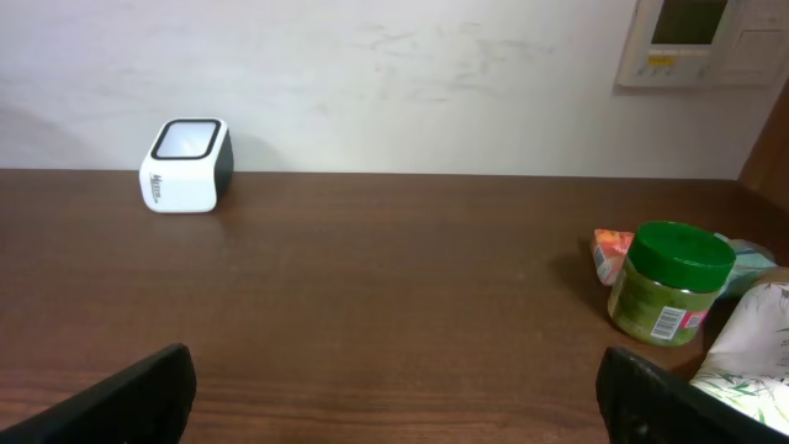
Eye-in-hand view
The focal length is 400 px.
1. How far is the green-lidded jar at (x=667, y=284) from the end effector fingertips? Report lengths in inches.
roughly 11.3 in
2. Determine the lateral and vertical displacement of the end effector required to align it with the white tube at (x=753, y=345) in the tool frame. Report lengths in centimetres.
27.6 cm right, 14.2 cm down
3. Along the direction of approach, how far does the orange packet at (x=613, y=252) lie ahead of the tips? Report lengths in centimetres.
roughly 28.5 cm
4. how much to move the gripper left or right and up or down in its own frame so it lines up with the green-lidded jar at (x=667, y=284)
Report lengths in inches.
8.0 in right, 3.7 in down
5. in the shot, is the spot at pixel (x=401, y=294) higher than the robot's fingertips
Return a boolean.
true
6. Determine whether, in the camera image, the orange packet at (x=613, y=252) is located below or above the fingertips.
above
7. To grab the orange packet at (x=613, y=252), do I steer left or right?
right
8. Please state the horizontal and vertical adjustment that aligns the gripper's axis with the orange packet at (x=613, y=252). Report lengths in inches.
8.8 in right, 4.9 in down
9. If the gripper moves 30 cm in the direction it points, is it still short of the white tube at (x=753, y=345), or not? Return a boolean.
false
